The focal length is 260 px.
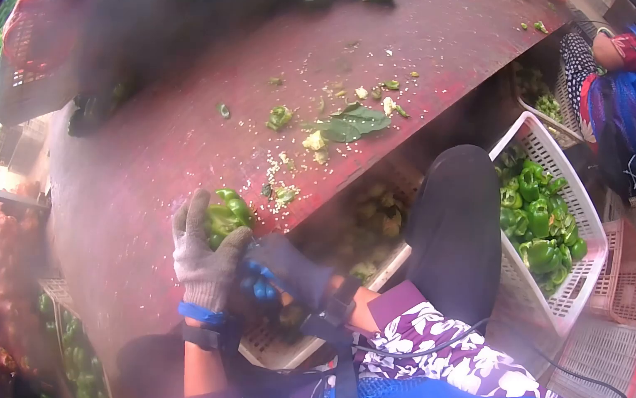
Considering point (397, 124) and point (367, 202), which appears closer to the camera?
point (397, 124)

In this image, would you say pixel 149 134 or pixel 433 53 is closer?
pixel 433 53

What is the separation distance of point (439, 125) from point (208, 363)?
928 millimetres

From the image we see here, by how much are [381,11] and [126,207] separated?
73.7 centimetres

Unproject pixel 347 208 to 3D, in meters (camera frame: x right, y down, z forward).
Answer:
(0.069, 0.023, 0.599)

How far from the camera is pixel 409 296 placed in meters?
0.278

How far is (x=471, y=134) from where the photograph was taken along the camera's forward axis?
0.793m

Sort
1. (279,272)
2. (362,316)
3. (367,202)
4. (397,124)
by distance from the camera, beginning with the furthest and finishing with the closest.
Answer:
(367,202) > (397,124) > (279,272) > (362,316)

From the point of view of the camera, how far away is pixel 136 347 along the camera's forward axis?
0.290m

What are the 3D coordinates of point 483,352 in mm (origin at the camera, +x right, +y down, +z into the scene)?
(185, 164, 201)

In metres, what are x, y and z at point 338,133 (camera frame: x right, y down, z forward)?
(0.034, -0.108, 0.415)

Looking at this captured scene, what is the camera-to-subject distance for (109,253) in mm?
426

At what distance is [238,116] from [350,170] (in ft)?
0.785

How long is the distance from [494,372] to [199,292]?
0.361m

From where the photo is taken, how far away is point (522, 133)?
1.767ft

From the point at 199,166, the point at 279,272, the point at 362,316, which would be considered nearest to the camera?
the point at 362,316

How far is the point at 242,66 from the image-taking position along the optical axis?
1.627ft

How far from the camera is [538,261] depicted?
43.4 centimetres

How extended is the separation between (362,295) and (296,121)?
0.307 m

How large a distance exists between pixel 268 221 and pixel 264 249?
0.080 metres

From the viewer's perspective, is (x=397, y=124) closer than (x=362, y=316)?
No

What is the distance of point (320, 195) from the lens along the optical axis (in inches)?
15.76

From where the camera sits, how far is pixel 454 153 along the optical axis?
0.259 meters
